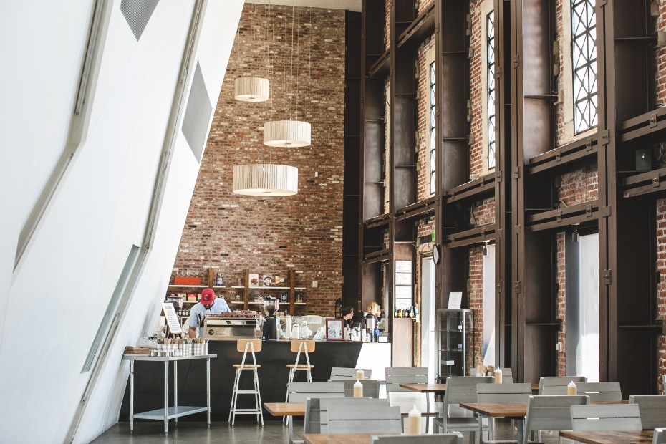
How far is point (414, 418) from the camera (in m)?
3.994
